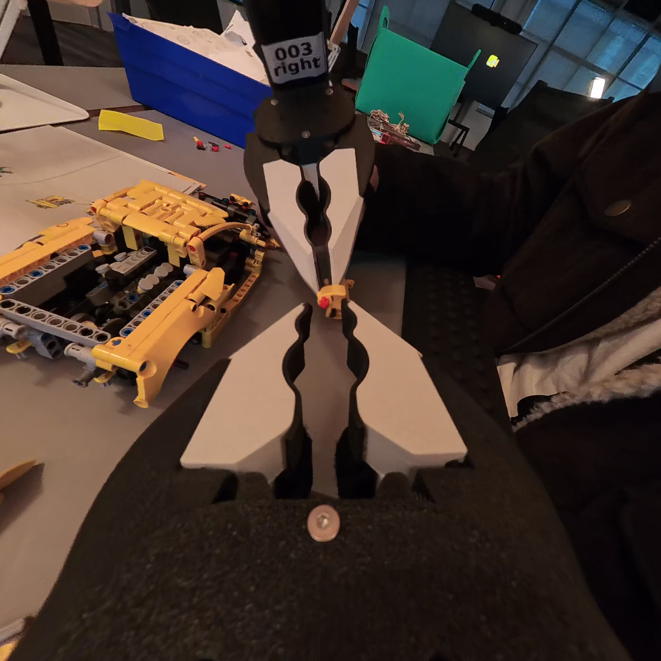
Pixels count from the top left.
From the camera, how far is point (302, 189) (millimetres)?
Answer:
The depth is 188 mm.
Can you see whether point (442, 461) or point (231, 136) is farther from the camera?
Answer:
It would be point (231, 136).
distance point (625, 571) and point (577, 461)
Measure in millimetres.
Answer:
I get 58 mm.
